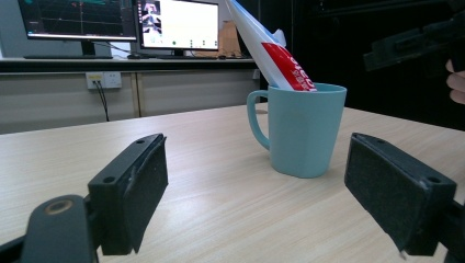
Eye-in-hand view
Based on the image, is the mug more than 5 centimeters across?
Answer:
Yes.
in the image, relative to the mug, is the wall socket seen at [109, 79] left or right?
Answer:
Left.
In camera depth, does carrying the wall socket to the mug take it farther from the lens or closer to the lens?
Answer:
Closer.
